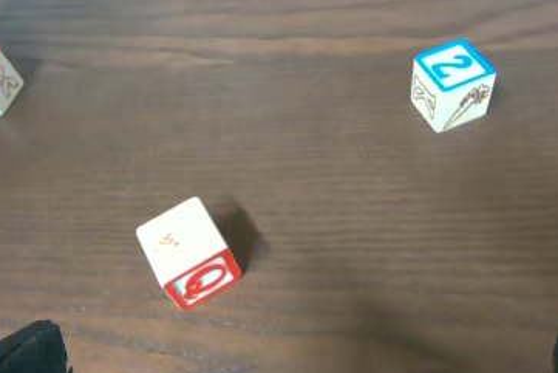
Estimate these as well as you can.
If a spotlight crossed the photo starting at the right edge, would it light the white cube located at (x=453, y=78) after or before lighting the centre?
before
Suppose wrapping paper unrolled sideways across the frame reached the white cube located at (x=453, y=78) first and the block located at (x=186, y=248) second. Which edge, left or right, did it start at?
right
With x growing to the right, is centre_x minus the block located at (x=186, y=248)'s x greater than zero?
yes
